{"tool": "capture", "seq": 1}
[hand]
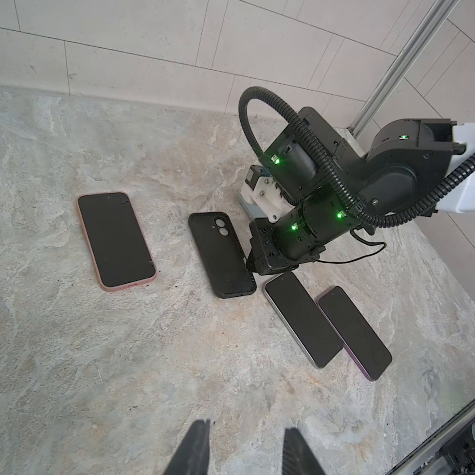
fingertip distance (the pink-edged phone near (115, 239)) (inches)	14.6
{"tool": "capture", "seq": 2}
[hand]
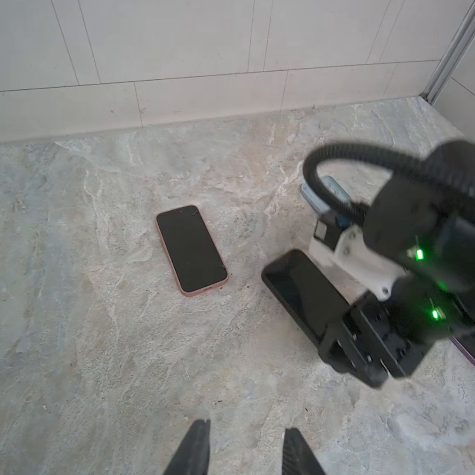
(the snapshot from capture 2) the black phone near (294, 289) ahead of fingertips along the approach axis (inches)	11.6
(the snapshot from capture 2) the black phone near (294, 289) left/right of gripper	right
